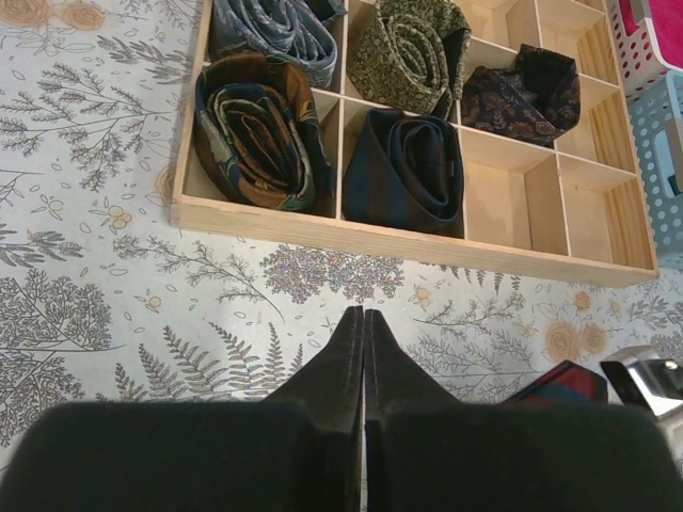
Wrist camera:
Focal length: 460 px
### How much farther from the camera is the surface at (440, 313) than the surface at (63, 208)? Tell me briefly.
2.6 inches, approximately.

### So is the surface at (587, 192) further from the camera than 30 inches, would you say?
No.

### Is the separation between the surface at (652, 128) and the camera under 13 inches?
No.

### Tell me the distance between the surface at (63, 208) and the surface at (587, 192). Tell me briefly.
Roughly 19.5 inches in a straight line.

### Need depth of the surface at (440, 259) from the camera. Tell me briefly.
The depth is 15.6 inches.

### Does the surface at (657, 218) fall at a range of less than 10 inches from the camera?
No.

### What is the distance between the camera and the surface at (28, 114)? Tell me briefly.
About 13.4 inches.

